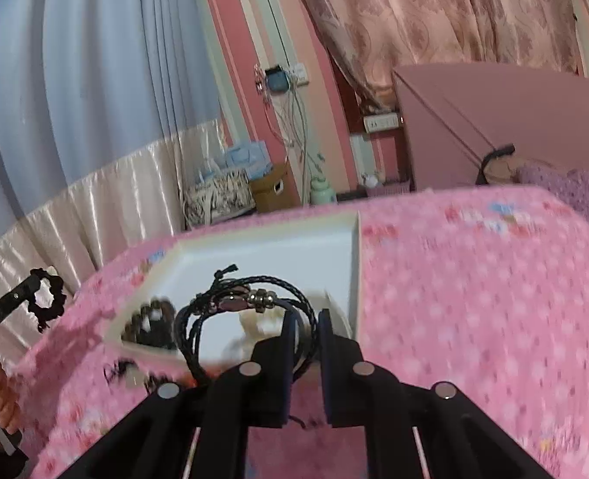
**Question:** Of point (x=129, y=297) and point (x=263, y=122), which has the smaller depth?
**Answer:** Point (x=129, y=297).

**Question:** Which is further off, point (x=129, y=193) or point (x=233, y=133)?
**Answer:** Point (x=233, y=133).

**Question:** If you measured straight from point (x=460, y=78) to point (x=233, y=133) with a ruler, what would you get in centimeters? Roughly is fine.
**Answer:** 101 cm.

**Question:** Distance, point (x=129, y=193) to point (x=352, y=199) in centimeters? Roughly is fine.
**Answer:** 89 cm.

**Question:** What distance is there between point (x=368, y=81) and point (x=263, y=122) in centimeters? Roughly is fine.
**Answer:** 49 cm.

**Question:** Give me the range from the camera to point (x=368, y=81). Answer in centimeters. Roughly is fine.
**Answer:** 91 cm.

